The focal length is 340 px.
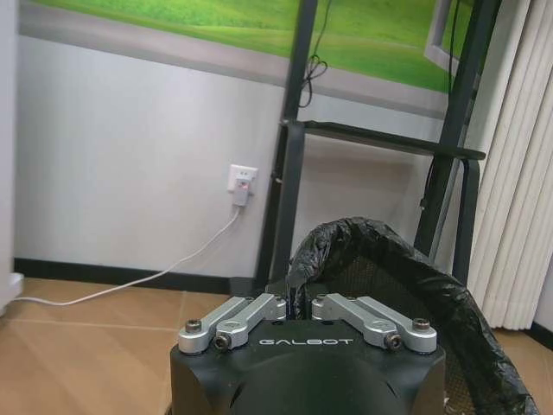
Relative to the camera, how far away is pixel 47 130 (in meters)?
0.956

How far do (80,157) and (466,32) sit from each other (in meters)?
1.262

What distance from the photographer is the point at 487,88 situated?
104.6 centimetres

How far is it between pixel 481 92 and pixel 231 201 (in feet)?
2.855

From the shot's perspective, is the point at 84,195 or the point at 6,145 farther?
the point at 84,195

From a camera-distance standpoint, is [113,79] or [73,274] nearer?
[113,79]

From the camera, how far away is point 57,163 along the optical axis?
98.0 cm

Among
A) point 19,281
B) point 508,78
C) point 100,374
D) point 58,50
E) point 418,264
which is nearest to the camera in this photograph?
point 418,264

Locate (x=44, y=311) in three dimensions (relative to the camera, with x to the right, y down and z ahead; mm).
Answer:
(-605, 259, 873)

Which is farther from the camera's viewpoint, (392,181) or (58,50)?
(392,181)

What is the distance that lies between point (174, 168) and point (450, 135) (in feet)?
2.802

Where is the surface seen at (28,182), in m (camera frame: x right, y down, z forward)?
(-0.722, -0.084, 0.978)

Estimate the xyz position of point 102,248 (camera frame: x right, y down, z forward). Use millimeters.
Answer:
(-546, 115, 1053)

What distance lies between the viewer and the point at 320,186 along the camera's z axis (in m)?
1.124

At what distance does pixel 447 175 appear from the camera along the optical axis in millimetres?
1057

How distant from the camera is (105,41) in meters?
0.932

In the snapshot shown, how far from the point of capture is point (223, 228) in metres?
1.101

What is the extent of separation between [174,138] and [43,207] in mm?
439

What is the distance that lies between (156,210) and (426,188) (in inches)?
33.77

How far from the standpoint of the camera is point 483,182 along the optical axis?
106.0 cm

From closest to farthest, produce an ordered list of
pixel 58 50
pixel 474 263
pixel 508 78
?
pixel 58 50 < pixel 508 78 < pixel 474 263

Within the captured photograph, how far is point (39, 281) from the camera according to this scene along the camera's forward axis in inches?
39.89

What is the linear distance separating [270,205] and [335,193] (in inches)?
10.90
